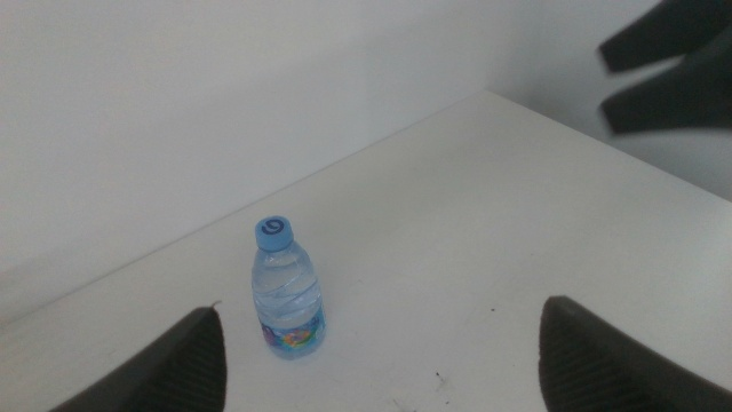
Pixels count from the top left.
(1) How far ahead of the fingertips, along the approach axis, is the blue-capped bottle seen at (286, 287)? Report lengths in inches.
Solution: 12.4 inches.
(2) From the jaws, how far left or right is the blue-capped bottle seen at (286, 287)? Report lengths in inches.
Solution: 3.0 inches to the left.
